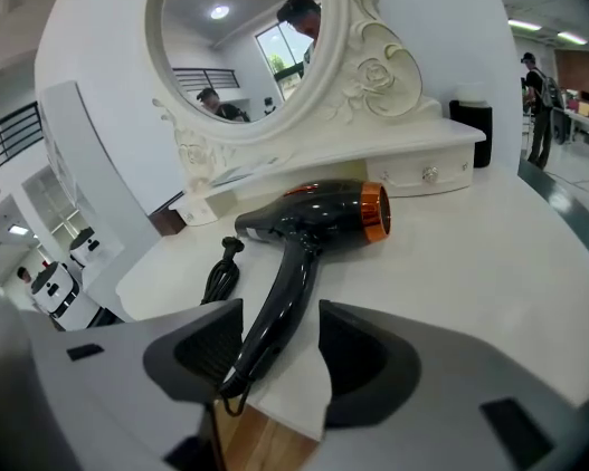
Camera-wise, point <267, 367> or point <328, 128>, which is closer?
Answer: point <267, 367>
Depth reading at point <325, 348> (cm)? Digits only.
Answer: 8.8
What's farther from the viewpoint: point <417, 317> or point <133, 126>?
Answer: point <133, 126>
What's the distance from my viewpoint to point <247, 345> (cm)? Digits only.
Answer: 12.3
Check: point <274, 160> nearer than 20 centimetres to camera?
Answer: No
